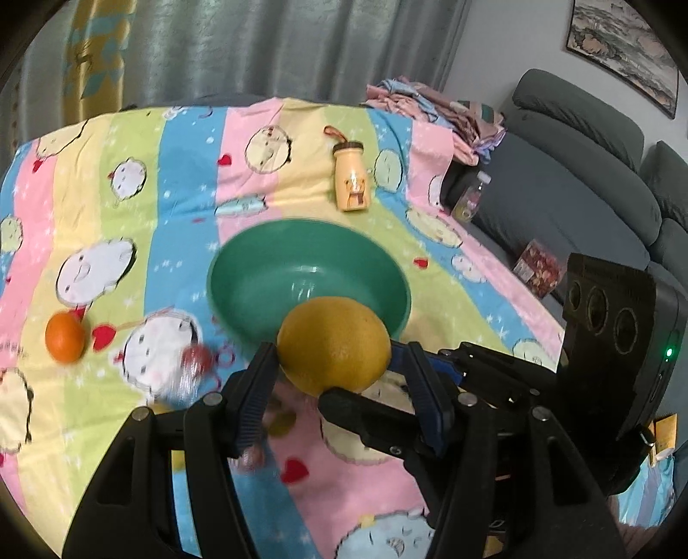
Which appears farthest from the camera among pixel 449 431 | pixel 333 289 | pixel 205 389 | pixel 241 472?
pixel 333 289

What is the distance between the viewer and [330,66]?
77.4cm

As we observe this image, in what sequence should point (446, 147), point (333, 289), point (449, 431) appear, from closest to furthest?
point (449, 431) < point (333, 289) < point (446, 147)

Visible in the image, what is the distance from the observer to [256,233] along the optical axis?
0.304 meters

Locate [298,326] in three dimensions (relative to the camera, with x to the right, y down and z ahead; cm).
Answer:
(-2.1, 2.0, 11.3)

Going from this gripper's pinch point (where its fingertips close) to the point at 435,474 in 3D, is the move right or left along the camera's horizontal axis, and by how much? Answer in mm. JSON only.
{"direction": "right", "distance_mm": 31}

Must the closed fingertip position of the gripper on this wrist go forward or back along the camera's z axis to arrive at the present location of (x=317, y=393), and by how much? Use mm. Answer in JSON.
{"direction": "back", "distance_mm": 19}

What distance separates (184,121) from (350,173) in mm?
346

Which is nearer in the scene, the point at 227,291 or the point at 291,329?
the point at 291,329

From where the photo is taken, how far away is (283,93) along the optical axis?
2.515ft

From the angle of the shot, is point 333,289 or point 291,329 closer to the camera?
point 291,329

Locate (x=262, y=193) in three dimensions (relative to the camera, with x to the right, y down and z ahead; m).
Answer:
(-0.163, -0.174, 0.486)

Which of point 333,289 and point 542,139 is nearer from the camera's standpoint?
point 333,289

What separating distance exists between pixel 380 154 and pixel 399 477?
614 mm

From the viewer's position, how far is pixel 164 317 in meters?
0.264

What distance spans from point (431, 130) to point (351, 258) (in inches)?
19.32

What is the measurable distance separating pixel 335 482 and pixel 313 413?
2.88 inches

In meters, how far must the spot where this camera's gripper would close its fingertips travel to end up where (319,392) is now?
0.027

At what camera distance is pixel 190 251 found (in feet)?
1.159

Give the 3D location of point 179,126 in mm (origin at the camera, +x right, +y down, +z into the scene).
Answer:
(-306, -286, 352)

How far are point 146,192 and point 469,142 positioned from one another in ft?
2.539

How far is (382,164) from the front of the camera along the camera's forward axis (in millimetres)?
582

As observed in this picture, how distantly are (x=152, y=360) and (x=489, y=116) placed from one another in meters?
1.190

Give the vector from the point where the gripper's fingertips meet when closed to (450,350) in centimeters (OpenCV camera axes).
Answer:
(6.6, 0.9, 2.1)

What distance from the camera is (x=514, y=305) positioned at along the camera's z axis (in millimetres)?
456

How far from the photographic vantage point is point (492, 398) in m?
0.125

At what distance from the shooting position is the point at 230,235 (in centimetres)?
39.6
